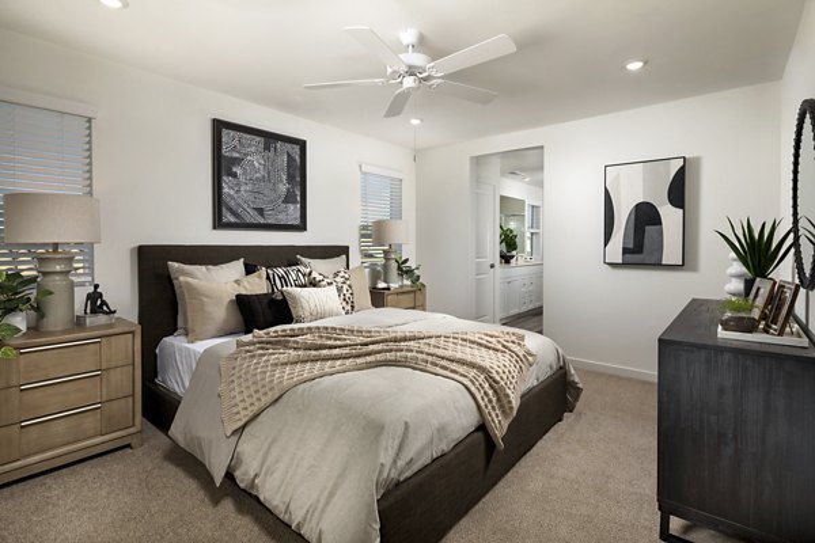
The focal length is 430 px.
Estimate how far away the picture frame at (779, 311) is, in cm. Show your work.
Endpoints: (790, 281), (771, 335)
Actual size: about 21.7 cm
Size in pixels = sqrt((790 - 771)^2 + (335 - 281)^2) = 57 px
Distance = focal length * actual size / size in pixels = 430 * 21.7 / 57 = 163.7 cm
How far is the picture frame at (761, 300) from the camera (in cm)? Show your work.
Endpoints: (773, 278), (757, 321)
Actual size: about 19.8 cm
Size in pixels = sqrt((773 - 757)^2 + (321 - 278)^2) = 46 px
Distance = focal length * actual size / size in pixels = 430 * 19.8 / 46 = 185.1 cm
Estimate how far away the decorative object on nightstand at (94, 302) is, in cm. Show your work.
Endpoints: (96, 283), (96, 325)
Actual size: about 26.6 cm
Size in pixels = 325 - 283 = 42 px
Distance = focal length * actual size / size in pixels = 430 * 26.6 / 42 = 272.3 cm
